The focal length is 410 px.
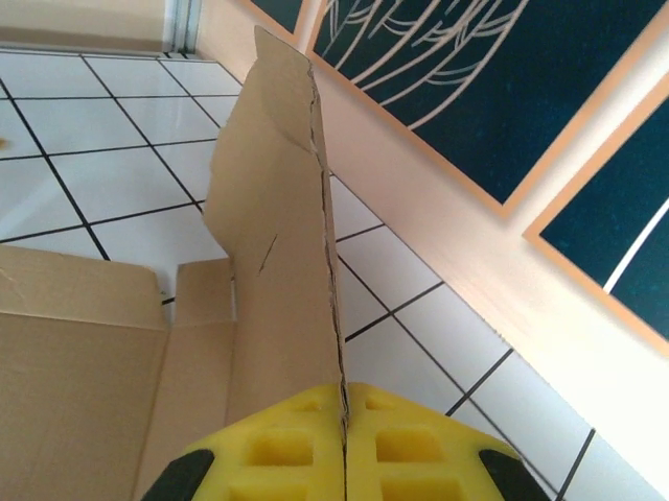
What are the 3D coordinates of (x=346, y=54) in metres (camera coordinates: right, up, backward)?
(0.015, 0.235, -0.482)

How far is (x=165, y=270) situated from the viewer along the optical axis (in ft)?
1.121

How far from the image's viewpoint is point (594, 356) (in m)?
0.374

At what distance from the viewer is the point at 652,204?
31.6cm

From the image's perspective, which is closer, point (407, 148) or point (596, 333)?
point (596, 333)

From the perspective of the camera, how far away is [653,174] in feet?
1.018

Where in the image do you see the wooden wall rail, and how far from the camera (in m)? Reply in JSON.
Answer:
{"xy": [470, 261], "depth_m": 0.437}

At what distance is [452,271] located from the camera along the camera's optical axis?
0.457 meters

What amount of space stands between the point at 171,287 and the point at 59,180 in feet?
0.509

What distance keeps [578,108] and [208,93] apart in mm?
460

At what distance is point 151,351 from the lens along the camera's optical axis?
0.930 feet

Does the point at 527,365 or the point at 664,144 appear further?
the point at 527,365

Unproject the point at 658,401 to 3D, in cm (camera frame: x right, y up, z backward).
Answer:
(27.5, -12.4, -34.7)

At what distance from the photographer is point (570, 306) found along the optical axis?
14.86 inches

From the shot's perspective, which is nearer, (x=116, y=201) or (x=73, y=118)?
(x=116, y=201)

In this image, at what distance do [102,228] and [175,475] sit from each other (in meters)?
0.344

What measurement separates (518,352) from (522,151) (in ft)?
0.664

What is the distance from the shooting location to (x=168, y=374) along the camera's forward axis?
0.905ft
